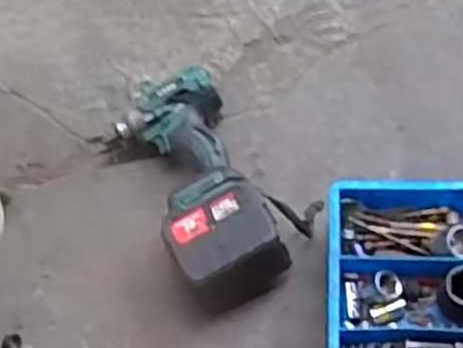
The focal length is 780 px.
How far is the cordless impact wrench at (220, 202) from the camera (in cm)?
90.0
